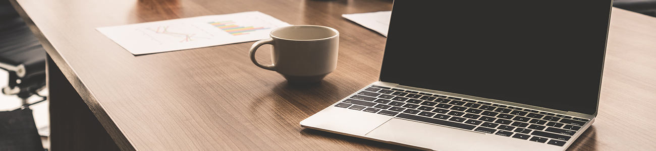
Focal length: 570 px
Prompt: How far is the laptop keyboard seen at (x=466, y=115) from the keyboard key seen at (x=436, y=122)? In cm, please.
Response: 3.7 centimeters

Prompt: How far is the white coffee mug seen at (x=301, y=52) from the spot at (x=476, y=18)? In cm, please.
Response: 20.8 centimeters

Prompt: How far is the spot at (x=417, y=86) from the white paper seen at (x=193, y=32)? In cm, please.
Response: 45.7 centimeters

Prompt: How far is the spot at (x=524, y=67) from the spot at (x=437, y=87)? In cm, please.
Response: 9.8 centimeters

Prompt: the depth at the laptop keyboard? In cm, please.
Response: 58.7 centimeters

